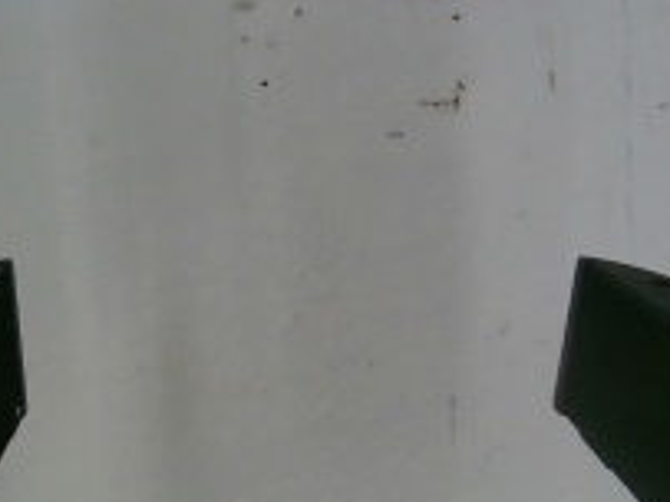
> what's the real distance the white sheet at (222, 193) to pixel (407, 213)
2.2 inches
> what's the real distance pixel (222, 378) to pixel (493, 305)
3.4 inches
> what's the real distance pixel (381, 242) to pixel (169, 302)
2.5 inches
